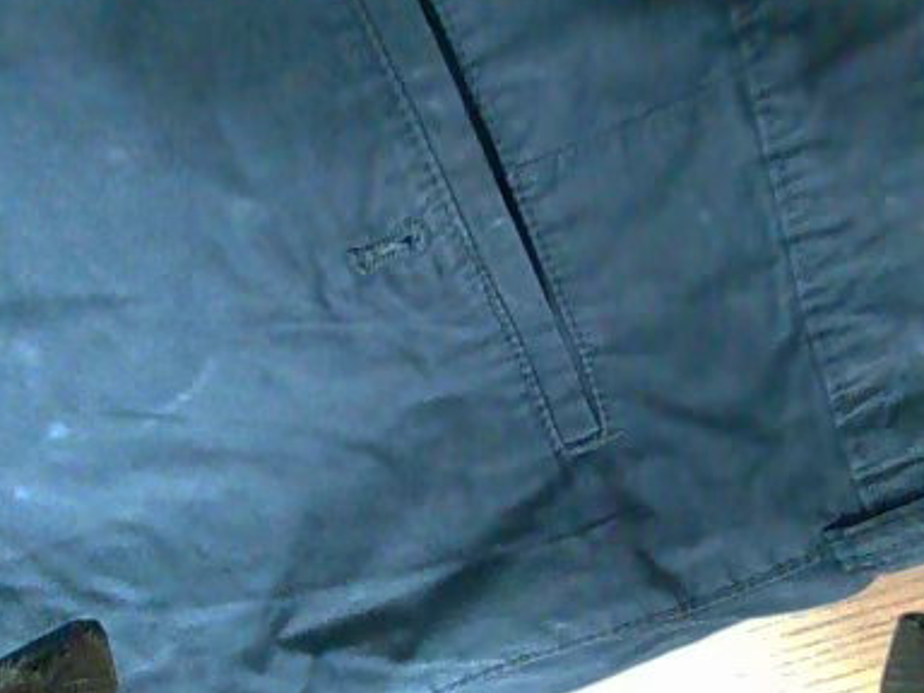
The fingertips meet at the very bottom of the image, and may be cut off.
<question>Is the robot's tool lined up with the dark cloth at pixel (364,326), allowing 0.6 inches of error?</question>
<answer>no</answer>
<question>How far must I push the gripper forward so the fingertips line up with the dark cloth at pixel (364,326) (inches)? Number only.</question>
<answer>5</answer>
